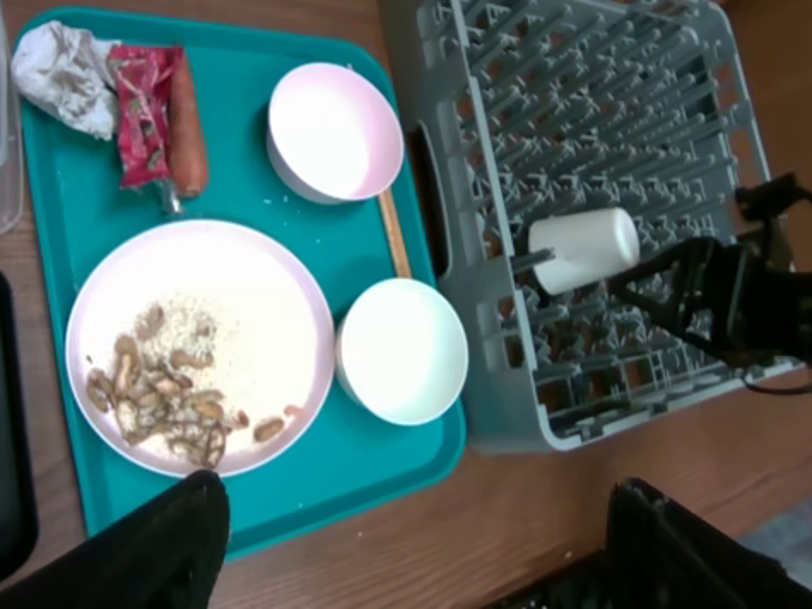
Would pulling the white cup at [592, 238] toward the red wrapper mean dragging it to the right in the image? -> No.
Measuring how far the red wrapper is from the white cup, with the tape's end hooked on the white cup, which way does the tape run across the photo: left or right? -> Left.
